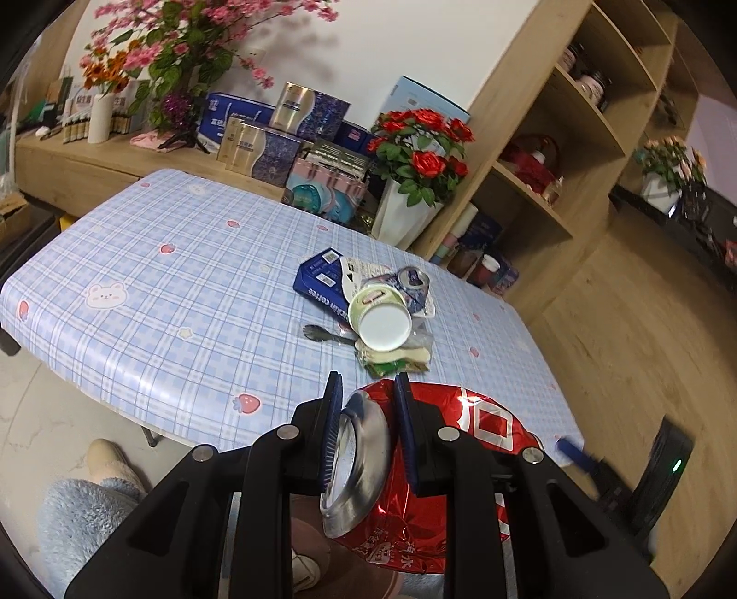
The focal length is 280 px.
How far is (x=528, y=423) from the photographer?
47.4 cm

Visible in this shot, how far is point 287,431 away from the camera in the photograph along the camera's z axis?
2.97 inches

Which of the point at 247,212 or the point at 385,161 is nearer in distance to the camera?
the point at 247,212

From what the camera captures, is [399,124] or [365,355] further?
[399,124]

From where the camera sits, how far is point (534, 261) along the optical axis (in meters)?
0.904

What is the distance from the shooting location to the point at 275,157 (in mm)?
747

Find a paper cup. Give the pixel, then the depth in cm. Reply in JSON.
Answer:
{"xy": [380, 318], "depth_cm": 37.6}

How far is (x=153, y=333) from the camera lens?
0.881ft

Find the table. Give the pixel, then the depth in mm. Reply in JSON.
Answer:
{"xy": [184, 286], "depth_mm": 342}

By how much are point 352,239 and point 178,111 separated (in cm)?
80.6

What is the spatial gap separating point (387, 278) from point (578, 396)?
2.444ft

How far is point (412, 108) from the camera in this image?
76.6 cm

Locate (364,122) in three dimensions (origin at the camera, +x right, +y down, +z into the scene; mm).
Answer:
(-7, -656, 863)

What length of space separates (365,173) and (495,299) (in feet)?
1.911

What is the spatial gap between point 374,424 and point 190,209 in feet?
1.870

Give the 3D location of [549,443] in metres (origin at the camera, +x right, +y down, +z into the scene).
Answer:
(0.387, 0.289, 0.455)

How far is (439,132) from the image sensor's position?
57.2cm

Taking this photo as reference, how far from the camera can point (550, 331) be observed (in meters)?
0.872
